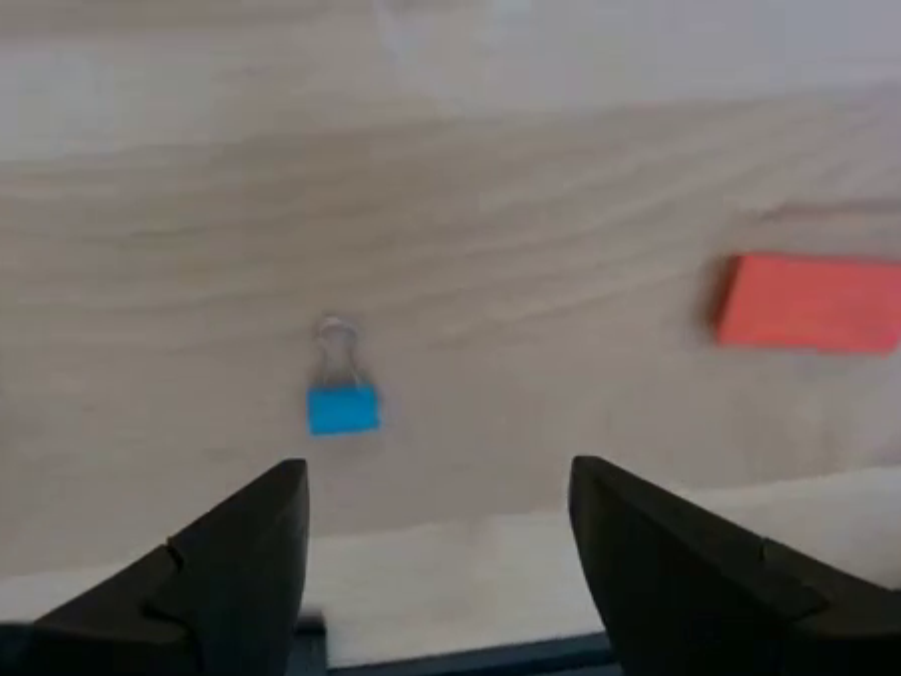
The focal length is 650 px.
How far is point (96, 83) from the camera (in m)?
0.114
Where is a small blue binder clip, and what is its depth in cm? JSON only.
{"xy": [344, 407], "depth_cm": 13.8}
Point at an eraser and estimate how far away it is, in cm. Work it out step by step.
Pixel: (820, 307)
Edge pixels: (814, 349), (820, 257)
Size in pixels = sqrt((820 - 814)**2 + (349 - 257)**2) = 92 px
Real size ~ 2.1 cm
Distance = focal length * real size / size in pixels = 650 * 2.1 / 92 = 14.8 cm
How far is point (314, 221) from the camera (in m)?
0.128
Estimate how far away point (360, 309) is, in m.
0.136
